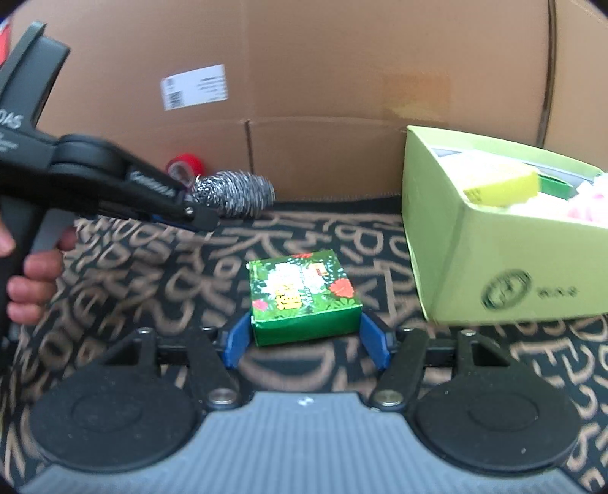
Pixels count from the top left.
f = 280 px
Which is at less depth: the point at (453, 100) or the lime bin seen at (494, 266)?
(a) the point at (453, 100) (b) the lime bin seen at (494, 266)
(b) the lime bin seen at (494, 266)
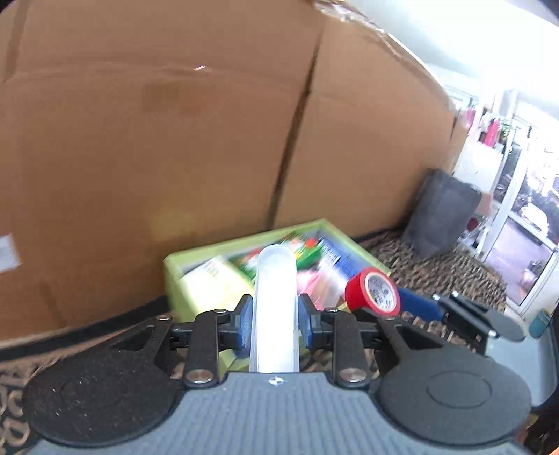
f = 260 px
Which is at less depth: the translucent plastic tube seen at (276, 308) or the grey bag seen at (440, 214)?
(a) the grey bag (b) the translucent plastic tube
(b) the translucent plastic tube
